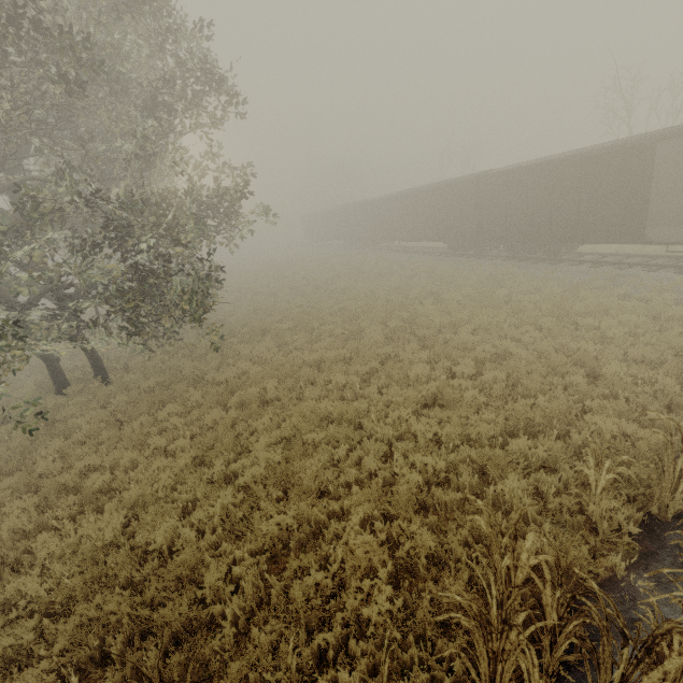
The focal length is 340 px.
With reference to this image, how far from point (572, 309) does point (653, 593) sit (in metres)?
10.1

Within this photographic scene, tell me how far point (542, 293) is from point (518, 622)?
14.1 metres

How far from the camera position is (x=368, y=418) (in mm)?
8088

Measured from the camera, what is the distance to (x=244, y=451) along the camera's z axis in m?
7.89

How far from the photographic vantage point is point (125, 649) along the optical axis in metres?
4.37

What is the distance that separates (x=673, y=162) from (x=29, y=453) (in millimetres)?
24821

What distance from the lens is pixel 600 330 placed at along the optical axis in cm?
1028

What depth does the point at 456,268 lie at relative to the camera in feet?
70.1

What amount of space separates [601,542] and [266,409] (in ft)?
24.2

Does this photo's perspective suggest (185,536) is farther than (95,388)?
No

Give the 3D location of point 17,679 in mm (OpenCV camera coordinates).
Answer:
(-3631, 3787, 3870)

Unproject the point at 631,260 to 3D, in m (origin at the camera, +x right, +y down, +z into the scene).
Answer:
(13.02, -3.62, 15.41)

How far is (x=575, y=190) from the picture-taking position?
48.7ft

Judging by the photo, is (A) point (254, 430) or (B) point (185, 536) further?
(A) point (254, 430)

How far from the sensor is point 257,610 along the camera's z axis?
449 cm

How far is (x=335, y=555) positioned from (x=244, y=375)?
752 centimetres

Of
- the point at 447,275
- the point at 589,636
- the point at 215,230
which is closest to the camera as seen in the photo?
the point at 589,636

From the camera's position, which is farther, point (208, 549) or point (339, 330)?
point (339, 330)

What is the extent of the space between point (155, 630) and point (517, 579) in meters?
4.32

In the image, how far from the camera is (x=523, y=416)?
6.69m

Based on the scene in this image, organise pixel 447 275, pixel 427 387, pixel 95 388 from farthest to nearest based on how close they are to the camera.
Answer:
pixel 447 275 → pixel 95 388 → pixel 427 387

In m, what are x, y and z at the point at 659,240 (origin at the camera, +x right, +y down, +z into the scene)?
(11.75, -3.73, 12.69)

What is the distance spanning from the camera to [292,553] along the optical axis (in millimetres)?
5287
